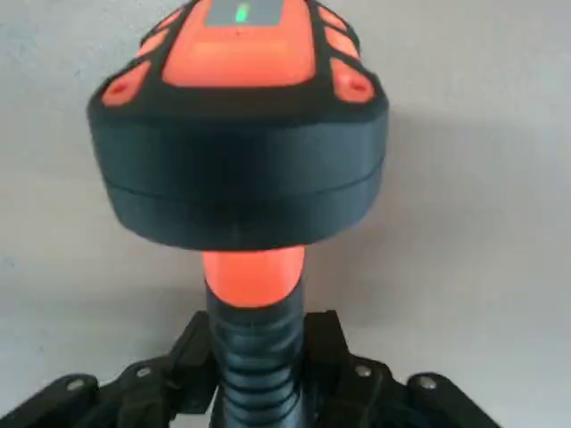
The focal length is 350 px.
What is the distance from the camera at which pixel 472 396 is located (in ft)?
0.699

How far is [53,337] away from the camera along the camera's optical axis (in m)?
0.187

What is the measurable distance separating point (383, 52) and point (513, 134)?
0.072 meters

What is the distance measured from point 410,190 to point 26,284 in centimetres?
19.9

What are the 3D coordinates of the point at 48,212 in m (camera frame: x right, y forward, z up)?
(-0.114, 0.162, 0.002)

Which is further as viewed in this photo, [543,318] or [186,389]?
[543,318]

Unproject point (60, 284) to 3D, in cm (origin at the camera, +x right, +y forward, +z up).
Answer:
(-11.7, 17.6, -3.5)

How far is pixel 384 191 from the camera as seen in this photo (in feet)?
0.537

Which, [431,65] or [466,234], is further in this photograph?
[466,234]

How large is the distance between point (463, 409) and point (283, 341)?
1.93 inches

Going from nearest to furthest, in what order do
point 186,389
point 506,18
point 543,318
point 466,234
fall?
point 186,389, point 506,18, point 466,234, point 543,318

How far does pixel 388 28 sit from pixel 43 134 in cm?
15.4

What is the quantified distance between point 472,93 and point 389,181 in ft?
0.169

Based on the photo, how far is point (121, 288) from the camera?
178mm

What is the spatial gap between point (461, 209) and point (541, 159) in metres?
0.042

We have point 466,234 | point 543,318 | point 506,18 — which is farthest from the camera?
point 543,318

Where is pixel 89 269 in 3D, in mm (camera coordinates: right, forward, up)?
(-100, 173, -26)

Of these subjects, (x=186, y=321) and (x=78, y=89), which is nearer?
(x=78, y=89)

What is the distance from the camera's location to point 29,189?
0.519 ft

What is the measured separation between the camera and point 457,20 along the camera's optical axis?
14.0 cm

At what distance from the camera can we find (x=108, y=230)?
6.55 inches

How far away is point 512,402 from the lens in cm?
21.6

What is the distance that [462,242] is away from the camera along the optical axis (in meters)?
0.175
